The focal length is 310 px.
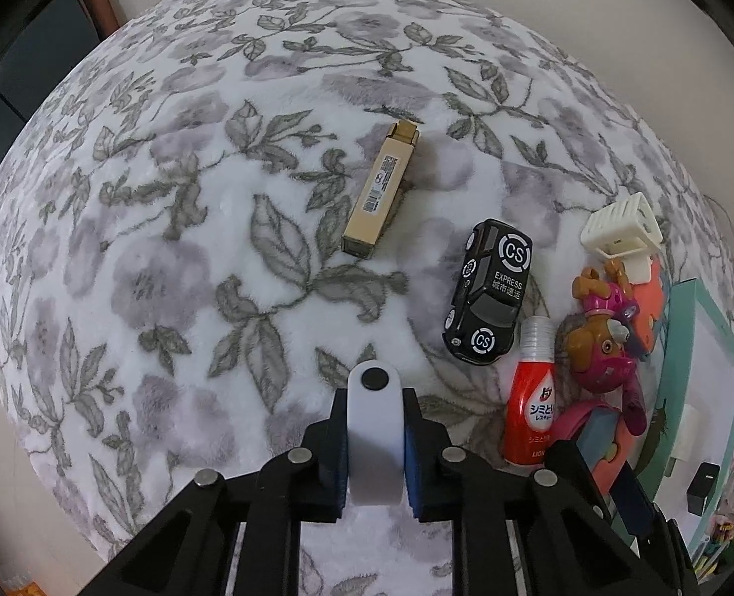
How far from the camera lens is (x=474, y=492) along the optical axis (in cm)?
5.7

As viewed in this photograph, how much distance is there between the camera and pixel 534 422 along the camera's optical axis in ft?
0.397

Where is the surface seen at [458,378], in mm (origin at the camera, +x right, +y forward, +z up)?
(45, 142, -39)

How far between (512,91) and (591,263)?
15.6 centimetres

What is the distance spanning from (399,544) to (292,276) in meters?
0.153

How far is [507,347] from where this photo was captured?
0.132m

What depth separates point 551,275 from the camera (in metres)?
0.157

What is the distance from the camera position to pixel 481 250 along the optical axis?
0.449ft

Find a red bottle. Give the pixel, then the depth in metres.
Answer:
(530, 405), 0.123 metres

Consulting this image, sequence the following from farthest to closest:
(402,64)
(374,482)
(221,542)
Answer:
(402,64)
(374,482)
(221,542)

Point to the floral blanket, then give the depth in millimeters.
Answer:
[174, 276], 143 millimeters

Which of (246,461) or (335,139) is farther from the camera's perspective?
(335,139)

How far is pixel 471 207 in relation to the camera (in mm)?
162

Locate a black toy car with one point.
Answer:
[489, 297]

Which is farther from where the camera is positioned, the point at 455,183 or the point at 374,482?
the point at 455,183

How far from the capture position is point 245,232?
0.493ft

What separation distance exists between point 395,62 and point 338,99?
0.070m

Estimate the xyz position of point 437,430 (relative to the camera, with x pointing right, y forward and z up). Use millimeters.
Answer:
(22, 87, -41)

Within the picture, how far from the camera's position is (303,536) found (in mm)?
119

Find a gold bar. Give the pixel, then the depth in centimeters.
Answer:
(380, 192), 13.9 centimeters

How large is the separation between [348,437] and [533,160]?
206mm
